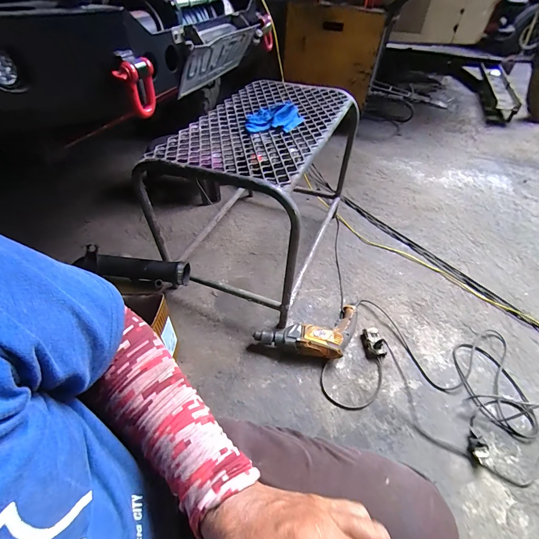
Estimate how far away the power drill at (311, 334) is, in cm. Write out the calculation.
Edge pixels: (255, 340), (356, 309)
True span ~ 32.3 cm
Span in pixels = sqrt((356 - 255)**2 + (340 - 309)**2) = 106 px
Focal length ~ 300 px
Depth = focal length * true span / span in pixels = 300 * 32.3 / 106 = 91.4 cm
